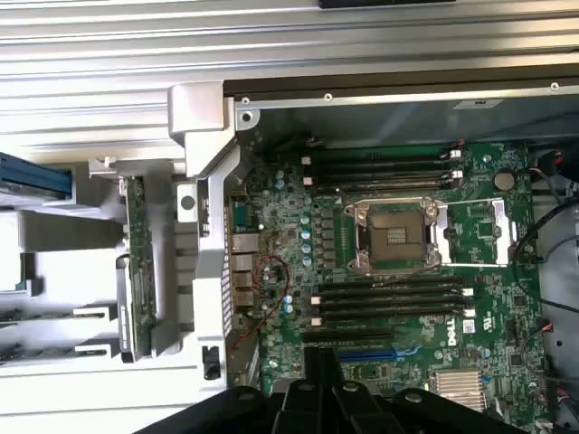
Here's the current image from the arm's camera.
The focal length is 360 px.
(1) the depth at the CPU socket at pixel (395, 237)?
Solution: 0.360 m
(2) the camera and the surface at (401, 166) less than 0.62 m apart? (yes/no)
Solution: Yes
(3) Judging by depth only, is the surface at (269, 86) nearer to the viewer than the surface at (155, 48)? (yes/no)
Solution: Yes
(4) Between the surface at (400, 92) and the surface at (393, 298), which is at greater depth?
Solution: The surface at (393, 298)
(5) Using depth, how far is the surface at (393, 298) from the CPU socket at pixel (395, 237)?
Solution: 0.062 m
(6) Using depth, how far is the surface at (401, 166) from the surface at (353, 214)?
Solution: 0.070 m
